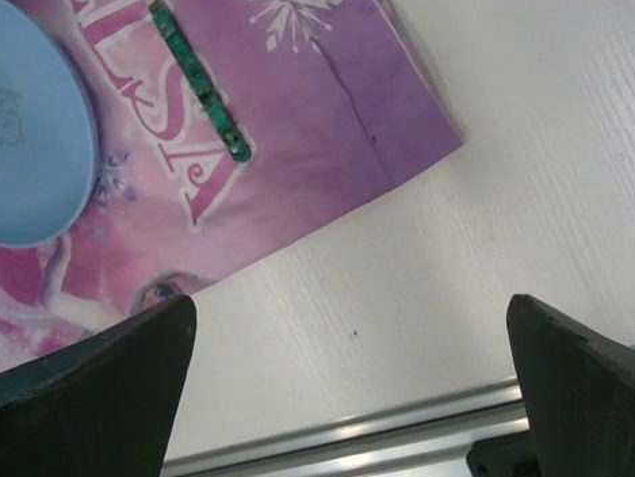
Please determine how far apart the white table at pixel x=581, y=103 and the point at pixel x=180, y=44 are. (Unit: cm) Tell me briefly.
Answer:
approx 25.9 cm
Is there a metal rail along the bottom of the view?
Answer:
Yes, a shiny metal rail runs along the bottom of the view.
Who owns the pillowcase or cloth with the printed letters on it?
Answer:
I can't tell from the photo who owns it.
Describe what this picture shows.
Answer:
A pink and purple printed item with snowflakes and large letters lies on a pale wood-grain surface, with a round light blue object and a thin green stick on top of it, and two dark gripper fingers at the lower edges.
